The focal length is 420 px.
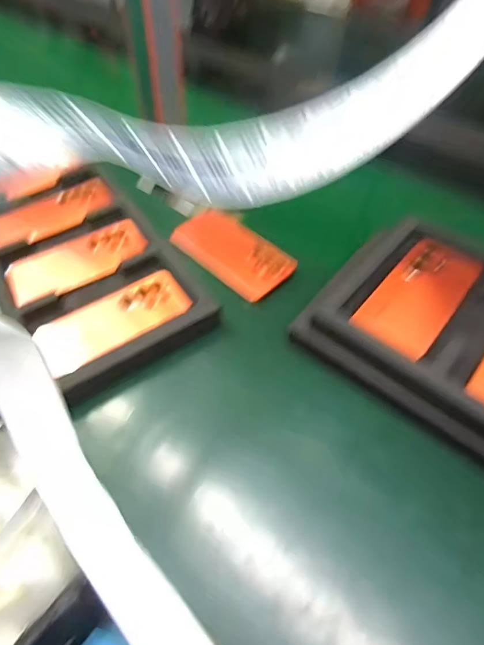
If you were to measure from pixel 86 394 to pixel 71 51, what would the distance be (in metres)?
1.832

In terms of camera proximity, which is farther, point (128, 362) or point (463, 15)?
point (128, 362)

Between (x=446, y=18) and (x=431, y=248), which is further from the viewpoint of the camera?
(x=431, y=248)

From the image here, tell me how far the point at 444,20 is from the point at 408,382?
29.7cm

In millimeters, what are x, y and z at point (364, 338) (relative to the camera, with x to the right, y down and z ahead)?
(123, 14, 428)

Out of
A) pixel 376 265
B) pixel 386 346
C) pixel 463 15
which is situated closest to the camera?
pixel 463 15

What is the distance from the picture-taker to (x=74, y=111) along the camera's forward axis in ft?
0.636

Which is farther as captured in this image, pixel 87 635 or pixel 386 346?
pixel 87 635

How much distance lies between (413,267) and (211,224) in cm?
27.0

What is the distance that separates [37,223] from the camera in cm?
57.2

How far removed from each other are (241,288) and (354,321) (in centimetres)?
14.9

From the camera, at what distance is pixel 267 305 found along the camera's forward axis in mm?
519

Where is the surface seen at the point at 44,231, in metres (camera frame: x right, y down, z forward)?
(-0.281, -0.132, 0.569)

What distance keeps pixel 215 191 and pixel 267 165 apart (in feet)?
0.167

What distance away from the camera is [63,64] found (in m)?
1.662

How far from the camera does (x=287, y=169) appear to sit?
0.297m

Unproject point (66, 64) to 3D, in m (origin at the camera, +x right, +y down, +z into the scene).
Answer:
(-0.740, -1.095, 1.661)

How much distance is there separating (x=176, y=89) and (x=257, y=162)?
1.066 ft

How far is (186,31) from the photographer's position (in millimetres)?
1114

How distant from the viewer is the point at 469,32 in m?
0.277

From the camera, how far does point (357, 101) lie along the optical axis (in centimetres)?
30.3

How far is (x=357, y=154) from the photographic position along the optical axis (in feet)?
0.992

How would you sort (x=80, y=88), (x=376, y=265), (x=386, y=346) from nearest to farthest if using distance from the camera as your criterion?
1. (x=386, y=346)
2. (x=376, y=265)
3. (x=80, y=88)
